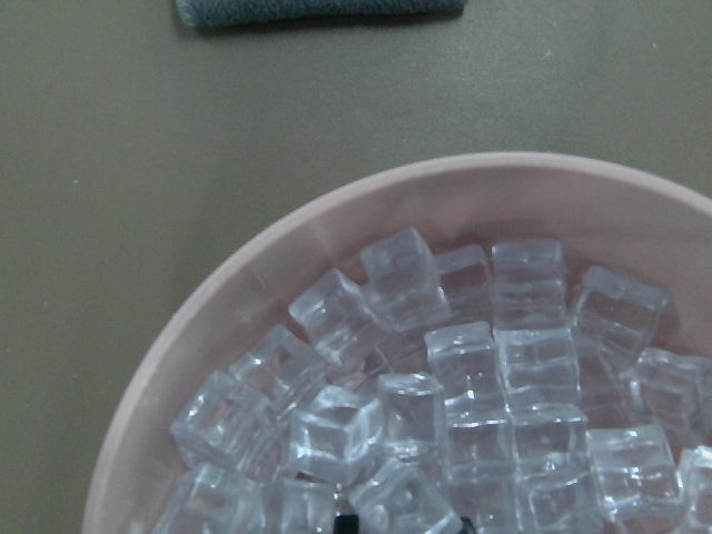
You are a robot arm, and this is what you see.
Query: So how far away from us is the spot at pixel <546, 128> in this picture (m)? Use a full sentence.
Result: In this image, the depth of the spot at pixel <546, 128> is roughly 0.221m.
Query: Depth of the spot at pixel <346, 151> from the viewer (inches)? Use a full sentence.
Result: The camera sees the spot at pixel <346, 151> at a depth of 8.7in.
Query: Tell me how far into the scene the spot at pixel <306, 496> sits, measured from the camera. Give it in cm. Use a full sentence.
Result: Seen from the camera, the spot at pixel <306, 496> lies at a depth of 16.3cm.
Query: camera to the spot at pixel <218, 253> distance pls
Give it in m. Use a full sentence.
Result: The distance between the lens and the spot at pixel <218, 253> is 0.218m.
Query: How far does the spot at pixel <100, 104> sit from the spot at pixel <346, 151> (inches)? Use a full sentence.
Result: The distance separating the spot at pixel <346, 151> and the spot at pixel <100, 104> is roughly 4.3in.
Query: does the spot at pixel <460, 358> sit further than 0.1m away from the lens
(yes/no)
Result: yes
